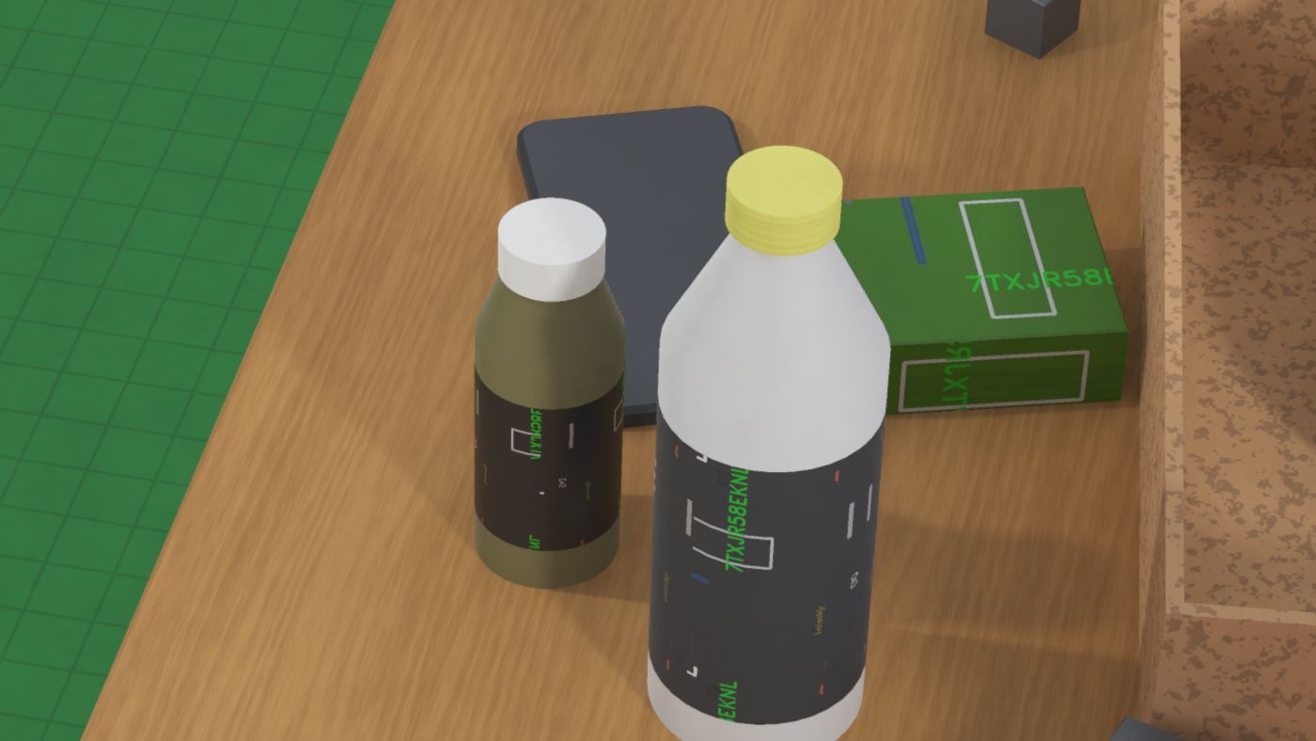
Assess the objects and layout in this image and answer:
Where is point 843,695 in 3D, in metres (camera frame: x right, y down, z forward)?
(0.052, 0.091, 1.268)

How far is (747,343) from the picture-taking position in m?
1.18

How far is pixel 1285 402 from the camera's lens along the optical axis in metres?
1.39

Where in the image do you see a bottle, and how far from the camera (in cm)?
[767, 470], 119.9 cm

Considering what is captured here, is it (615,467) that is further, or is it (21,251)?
(21,251)

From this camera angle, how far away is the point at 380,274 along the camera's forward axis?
1.43 meters

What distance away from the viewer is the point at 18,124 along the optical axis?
2.87 m

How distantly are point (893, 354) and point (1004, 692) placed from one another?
125 mm

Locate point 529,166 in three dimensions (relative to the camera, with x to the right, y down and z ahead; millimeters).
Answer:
(-41, -66, 1461)

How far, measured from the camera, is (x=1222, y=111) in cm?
146.8

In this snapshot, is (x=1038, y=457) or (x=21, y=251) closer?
(x=1038, y=457)

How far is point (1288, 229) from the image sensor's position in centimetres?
145.5

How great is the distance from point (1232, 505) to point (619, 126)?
253 mm

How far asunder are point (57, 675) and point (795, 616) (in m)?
1.32

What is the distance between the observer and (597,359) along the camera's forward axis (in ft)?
4.17

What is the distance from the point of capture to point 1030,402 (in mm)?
1388

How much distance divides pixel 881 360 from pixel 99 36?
180.9 centimetres

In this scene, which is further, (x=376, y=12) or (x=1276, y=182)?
(x=376, y=12)
